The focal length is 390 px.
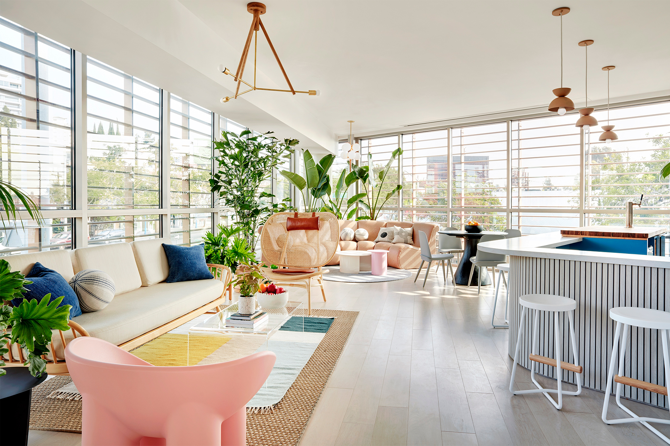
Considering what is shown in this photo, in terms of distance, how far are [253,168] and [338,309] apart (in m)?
2.34

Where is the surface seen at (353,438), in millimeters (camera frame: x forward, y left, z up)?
(1915, -89, -1062)

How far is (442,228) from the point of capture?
308 inches

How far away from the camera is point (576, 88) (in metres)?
5.60

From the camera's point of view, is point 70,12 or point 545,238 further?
point 545,238

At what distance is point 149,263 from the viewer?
356cm

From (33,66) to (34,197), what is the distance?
103 centimetres

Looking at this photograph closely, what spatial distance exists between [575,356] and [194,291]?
9.41 feet

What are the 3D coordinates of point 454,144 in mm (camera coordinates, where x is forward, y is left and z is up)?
(7934, -2437, 1614)

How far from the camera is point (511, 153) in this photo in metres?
7.27

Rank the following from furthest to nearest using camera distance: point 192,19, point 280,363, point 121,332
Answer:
point 192,19 → point 280,363 → point 121,332

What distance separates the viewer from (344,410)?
2.19 meters

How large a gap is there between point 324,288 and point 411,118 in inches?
155

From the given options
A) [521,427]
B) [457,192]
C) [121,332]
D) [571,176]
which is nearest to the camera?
[521,427]

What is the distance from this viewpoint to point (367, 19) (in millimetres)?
3594

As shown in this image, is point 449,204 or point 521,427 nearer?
point 521,427

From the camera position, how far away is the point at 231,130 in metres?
6.17

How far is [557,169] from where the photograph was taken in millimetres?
6809

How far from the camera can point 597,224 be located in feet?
21.3

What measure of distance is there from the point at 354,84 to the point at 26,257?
4321 mm

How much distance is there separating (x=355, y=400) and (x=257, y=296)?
4.36 feet

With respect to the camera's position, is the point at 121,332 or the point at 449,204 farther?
the point at 449,204

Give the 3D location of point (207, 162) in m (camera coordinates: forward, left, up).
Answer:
(5.56, 1.83, 0.87)
